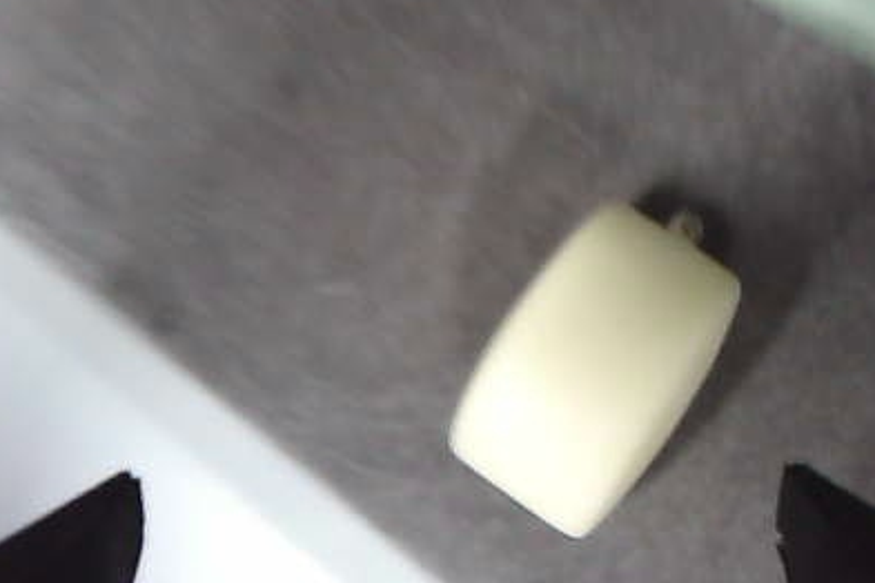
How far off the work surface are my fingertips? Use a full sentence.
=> The tool tip's height over the work surface is 0.097 metres.
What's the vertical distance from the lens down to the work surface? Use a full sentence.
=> The lens's height over the work surface is 0.212 metres.
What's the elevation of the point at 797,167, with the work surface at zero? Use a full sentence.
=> The point at 797,167 is 0.000 metres above the work surface.
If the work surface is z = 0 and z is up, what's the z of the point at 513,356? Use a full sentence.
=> The point at 513,356 is 0.039 metres above the work surface.
